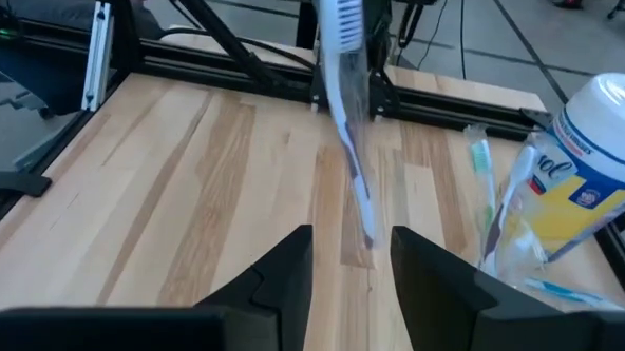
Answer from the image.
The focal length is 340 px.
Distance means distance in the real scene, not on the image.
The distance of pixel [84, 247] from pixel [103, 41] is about 11.9 inches.
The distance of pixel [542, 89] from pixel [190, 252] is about 118.4 inches.
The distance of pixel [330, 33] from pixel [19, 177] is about 16.8 inches.
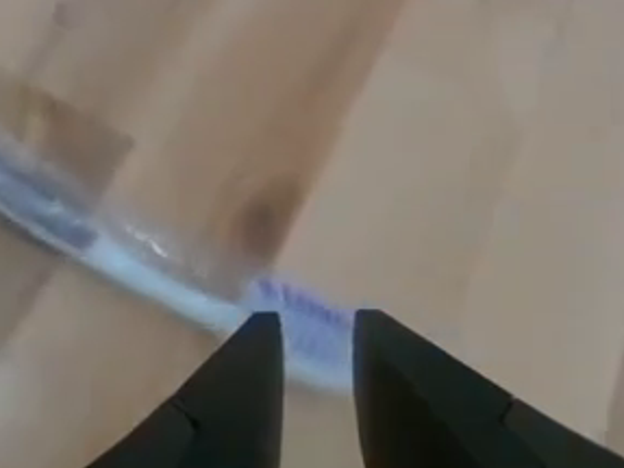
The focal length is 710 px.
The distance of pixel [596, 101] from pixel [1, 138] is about 6.3 inches.
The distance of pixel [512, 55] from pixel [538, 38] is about 0.4 inches.
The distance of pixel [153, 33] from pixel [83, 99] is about 1.0 inches.
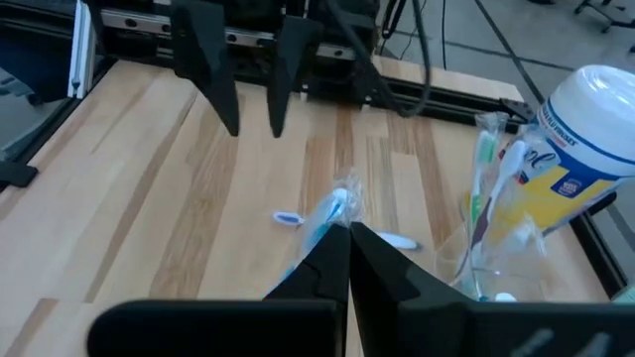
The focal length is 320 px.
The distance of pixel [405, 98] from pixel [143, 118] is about 16.8 inches.
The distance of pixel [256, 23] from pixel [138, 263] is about 10.3 inches.
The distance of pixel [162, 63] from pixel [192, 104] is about 4.3 inches.
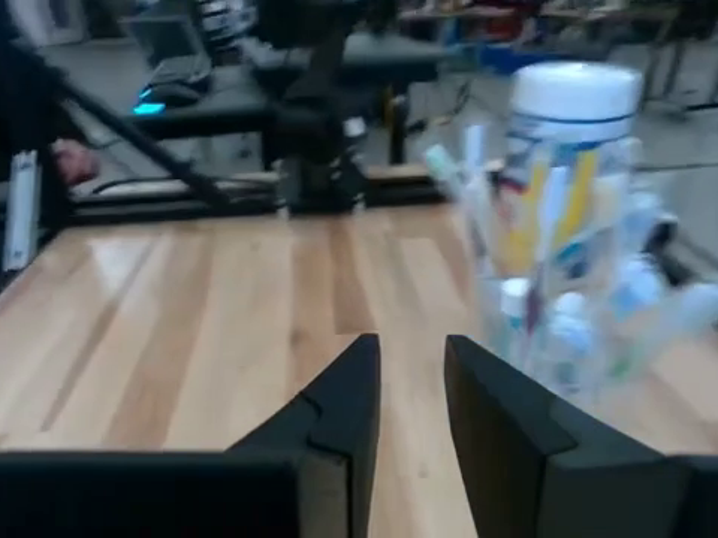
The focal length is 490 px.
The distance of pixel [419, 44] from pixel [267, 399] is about 43.5 inches.
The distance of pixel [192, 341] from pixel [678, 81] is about 227.4 inches.
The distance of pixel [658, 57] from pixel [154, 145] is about 224.1 inches.
